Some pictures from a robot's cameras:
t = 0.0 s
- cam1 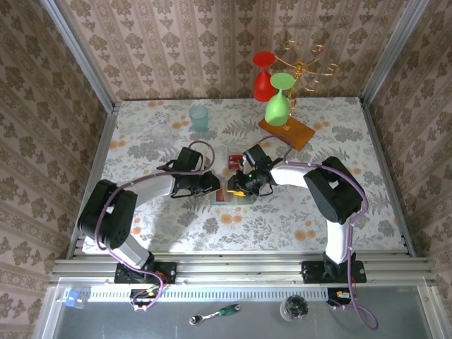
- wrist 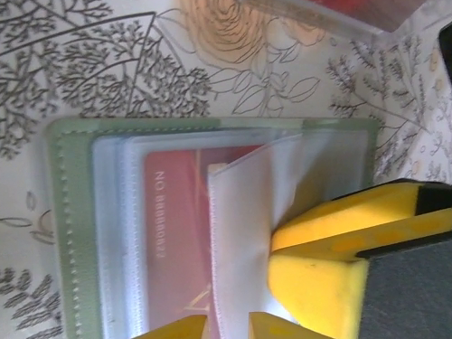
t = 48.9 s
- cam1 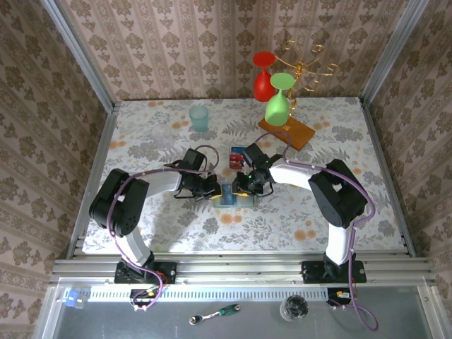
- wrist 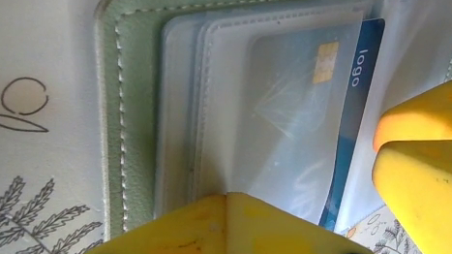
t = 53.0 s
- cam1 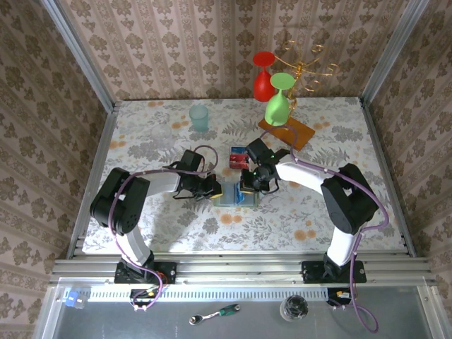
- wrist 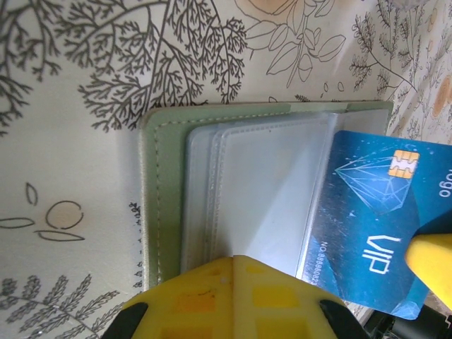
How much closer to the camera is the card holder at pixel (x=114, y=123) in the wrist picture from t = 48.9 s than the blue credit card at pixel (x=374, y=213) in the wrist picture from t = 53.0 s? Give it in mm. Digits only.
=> 42
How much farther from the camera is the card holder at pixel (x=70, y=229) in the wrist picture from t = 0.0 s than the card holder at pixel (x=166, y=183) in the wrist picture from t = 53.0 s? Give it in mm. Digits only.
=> 29
